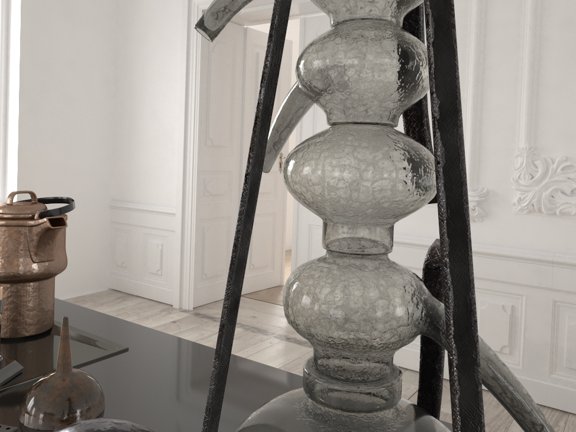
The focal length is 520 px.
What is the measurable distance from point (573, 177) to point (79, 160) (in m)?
3.72

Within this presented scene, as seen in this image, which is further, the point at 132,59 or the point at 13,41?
the point at 132,59

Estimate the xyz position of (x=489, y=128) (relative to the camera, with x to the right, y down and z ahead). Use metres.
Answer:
(1.12, -0.49, 2.89)

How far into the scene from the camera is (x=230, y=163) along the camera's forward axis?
4554 mm

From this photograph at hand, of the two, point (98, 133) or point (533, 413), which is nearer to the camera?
point (533, 413)

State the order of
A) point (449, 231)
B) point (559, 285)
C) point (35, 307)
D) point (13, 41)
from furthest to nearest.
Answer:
point (13, 41), point (559, 285), point (35, 307), point (449, 231)

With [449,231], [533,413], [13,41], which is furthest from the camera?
[13,41]

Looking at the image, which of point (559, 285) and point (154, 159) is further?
point (154, 159)

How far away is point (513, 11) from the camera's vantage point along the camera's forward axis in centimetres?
277

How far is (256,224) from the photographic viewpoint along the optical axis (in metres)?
4.85

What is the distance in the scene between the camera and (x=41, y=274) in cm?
101

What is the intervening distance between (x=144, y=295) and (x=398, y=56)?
454cm

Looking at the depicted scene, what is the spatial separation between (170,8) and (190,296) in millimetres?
2388

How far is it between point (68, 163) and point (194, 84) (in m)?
1.29

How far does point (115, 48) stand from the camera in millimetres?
4629

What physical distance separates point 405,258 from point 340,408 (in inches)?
116

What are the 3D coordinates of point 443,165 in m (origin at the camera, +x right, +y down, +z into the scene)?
(0.09, -0.03, 0.29)

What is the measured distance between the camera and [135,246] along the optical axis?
463 cm

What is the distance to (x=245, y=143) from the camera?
4.65 meters

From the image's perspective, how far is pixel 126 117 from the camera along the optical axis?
15.1 feet

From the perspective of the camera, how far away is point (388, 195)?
12.4 inches

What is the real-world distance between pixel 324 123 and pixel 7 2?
2674 mm

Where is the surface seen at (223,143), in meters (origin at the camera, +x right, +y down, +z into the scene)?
(-0.55, -0.62, 4.44)
